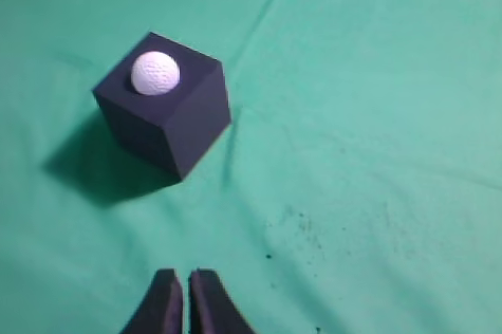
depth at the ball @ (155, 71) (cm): 42.3
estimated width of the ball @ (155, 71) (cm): 4.0
